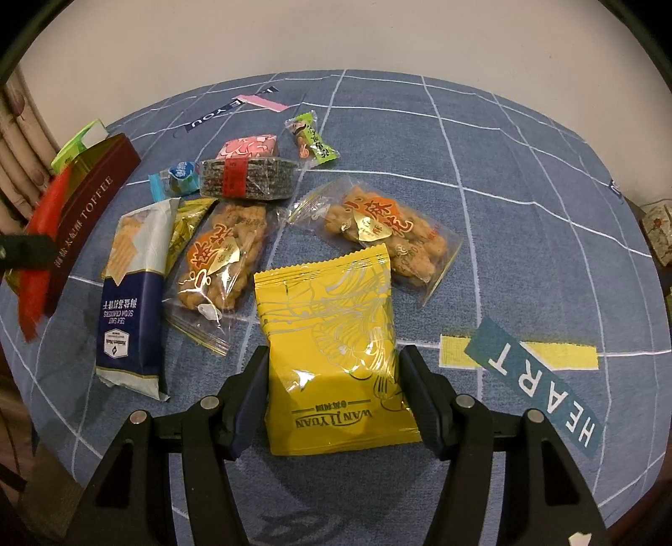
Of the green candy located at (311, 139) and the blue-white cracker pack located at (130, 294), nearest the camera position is the blue-white cracker pack.
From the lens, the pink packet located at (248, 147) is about 0.173 m away.
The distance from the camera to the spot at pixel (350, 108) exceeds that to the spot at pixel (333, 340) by 0.131 m.
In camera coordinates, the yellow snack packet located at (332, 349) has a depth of 0.106 m.
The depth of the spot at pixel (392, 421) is 0.097 m.
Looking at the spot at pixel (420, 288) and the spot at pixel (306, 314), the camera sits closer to the spot at pixel (306, 314).
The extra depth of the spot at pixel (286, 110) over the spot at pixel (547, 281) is 0.109 m.
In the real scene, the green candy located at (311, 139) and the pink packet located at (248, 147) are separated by 0.053 m, point to point.
